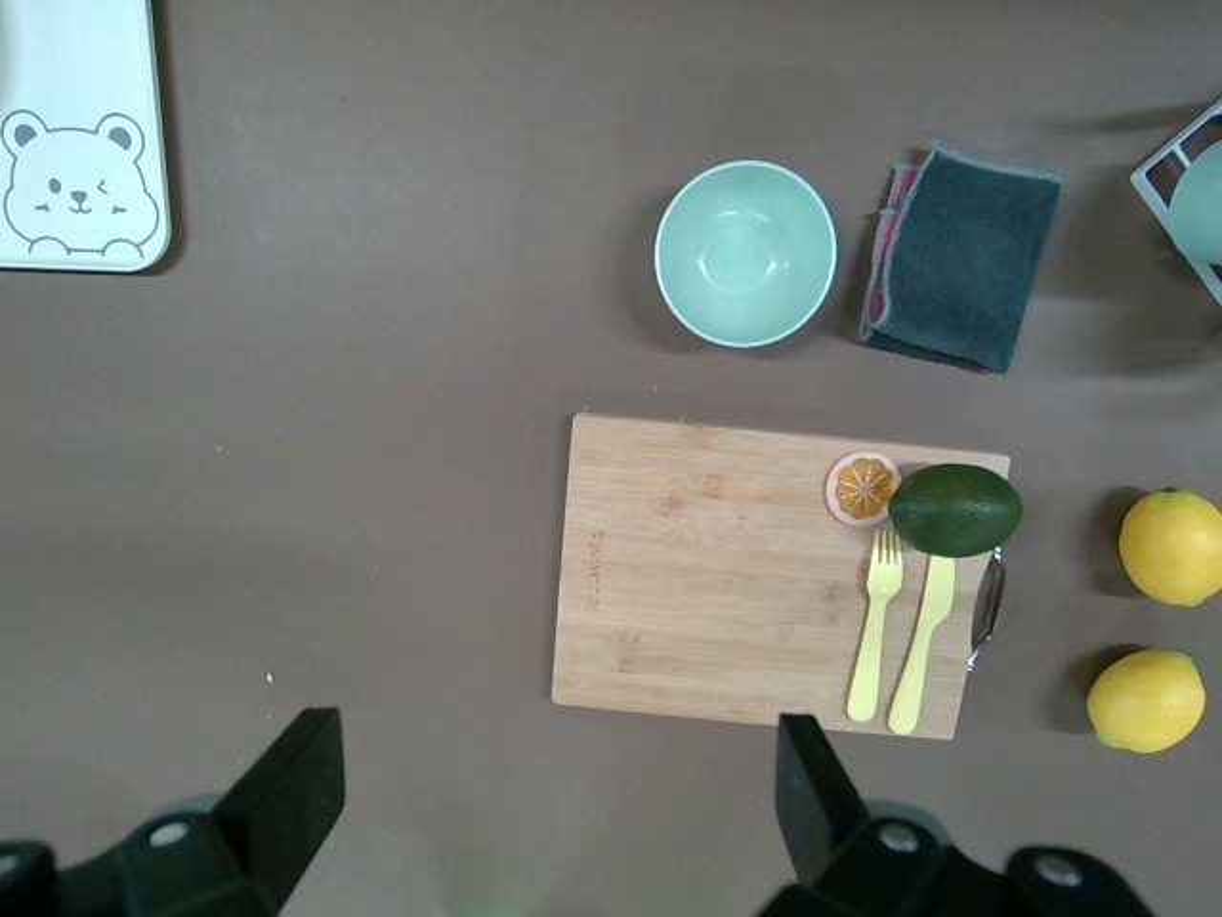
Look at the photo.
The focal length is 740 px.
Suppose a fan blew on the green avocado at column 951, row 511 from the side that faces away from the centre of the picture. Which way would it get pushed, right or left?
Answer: Left
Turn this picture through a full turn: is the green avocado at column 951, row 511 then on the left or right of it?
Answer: Right
